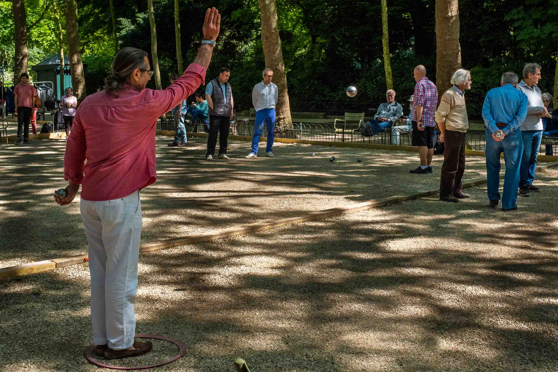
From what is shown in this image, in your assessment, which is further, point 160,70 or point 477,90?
point 160,70

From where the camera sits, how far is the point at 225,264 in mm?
6617

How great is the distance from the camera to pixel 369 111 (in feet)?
111

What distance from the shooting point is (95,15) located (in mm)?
50000

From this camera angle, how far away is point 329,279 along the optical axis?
6141mm

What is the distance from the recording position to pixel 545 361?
4.31 meters

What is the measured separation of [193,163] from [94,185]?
37.1 feet

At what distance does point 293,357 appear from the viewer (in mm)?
4352

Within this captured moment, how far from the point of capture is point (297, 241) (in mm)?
7637

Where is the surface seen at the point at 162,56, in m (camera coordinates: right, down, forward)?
(-7.78, -8.67, 45.84)

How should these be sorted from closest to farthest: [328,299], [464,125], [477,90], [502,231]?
[328,299], [502,231], [464,125], [477,90]

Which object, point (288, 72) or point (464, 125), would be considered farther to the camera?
point (288, 72)

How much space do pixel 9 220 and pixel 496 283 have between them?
19.9 ft

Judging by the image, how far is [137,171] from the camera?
419 cm

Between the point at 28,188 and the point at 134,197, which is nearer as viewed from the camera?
the point at 134,197

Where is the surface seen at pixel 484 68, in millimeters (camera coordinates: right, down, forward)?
(9320, -5314, 31031)

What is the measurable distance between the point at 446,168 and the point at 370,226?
7.61ft

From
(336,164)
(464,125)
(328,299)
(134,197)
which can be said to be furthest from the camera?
(336,164)

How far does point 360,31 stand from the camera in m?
35.4

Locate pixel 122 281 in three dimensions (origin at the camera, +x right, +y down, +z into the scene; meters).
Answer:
(-0.96, 0.59, 4.23)

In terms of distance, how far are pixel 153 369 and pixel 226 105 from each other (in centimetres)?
1186

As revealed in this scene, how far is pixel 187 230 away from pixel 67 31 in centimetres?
2178

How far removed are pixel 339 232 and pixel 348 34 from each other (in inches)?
1162
